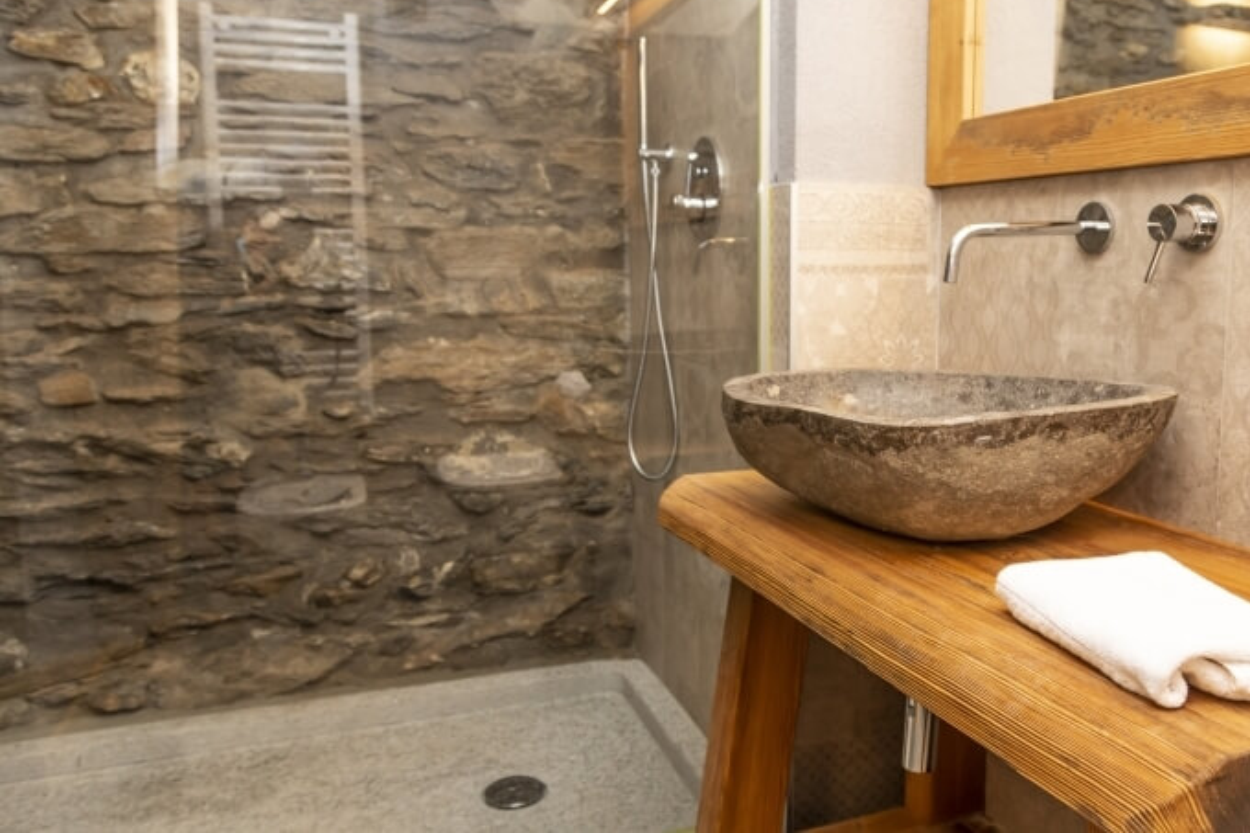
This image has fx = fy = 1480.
Measured end to end, the stone vessel sink is approximately 1.3 feet.
